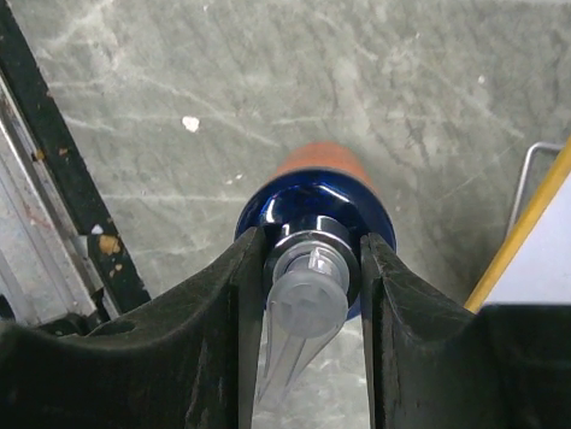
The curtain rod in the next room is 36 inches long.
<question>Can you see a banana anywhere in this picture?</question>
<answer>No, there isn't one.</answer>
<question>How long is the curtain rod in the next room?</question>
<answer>The curtain rod is 36 inches long.</answer>
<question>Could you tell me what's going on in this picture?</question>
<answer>Two black gripper fingers are on either side of a shiny blue object with a clear top and an orange-pink part, above a grey marbled surface with a dark-framed item at left and a yellow-edged white item at right.</answer>
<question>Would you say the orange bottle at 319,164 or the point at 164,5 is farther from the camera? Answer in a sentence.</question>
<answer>The point at 164,5, it's more distant.</answer>
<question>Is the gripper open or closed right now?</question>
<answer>The gripper is open, with a gap between its two black fingers.</answer>
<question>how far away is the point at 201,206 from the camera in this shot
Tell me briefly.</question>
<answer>Approximately 31.1 cm.</answer>
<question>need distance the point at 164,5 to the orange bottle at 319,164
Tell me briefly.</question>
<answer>Approximately 18.1 cm.</answer>
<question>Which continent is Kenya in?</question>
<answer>Kenya is in Africa.</answer>
